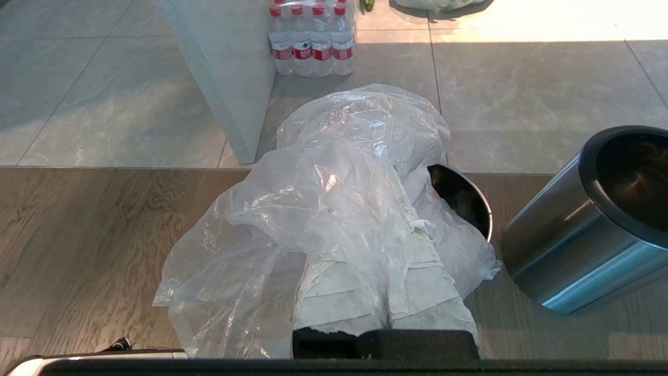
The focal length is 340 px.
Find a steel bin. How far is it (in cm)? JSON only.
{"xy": [589, 230], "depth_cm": 49.5}
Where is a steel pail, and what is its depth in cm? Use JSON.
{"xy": [464, 196], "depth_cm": 52.3}
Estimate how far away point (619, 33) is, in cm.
112.2
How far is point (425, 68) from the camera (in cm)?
108.1
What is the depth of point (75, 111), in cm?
108.4
